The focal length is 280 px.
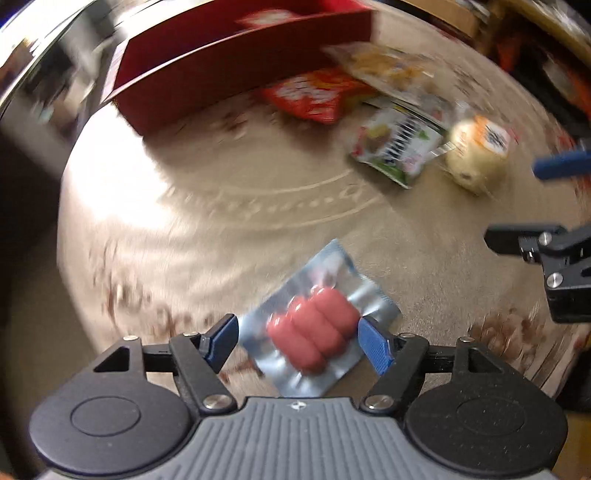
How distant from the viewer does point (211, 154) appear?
223 mm

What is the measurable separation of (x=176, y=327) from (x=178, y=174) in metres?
0.132

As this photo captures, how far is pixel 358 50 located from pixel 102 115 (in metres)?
0.339

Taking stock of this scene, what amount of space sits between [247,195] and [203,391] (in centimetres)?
16.5

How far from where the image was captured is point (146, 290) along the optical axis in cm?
19.0

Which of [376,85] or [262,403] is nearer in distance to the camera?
[262,403]

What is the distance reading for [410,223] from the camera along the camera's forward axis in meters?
0.190

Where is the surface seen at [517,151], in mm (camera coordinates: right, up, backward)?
(229, 109, -202)

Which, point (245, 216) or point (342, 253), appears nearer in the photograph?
point (342, 253)

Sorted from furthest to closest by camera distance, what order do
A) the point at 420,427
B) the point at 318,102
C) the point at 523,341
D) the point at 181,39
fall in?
the point at 181,39 > the point at 318,102 > the point at 523,341 > the point at 420,427

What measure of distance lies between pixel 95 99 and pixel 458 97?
1.251m

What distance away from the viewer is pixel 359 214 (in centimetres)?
19.5

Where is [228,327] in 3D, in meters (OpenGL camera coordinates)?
(-0.034, -0.034, -0.128)

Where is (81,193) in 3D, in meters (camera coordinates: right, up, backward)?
(-0.242, 0.071, -0.231)

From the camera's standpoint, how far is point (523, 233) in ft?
0.308

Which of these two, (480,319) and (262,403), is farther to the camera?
(480,319)

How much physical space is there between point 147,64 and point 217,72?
19.1 centimetres

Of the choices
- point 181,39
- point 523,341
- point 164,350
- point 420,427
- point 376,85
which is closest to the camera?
point 420,427

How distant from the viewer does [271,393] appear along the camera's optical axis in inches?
6.39

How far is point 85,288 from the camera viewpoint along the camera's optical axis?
0.196 m

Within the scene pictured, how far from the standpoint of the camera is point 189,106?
23.2cm

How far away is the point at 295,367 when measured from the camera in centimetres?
15.7

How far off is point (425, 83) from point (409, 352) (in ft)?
0.725
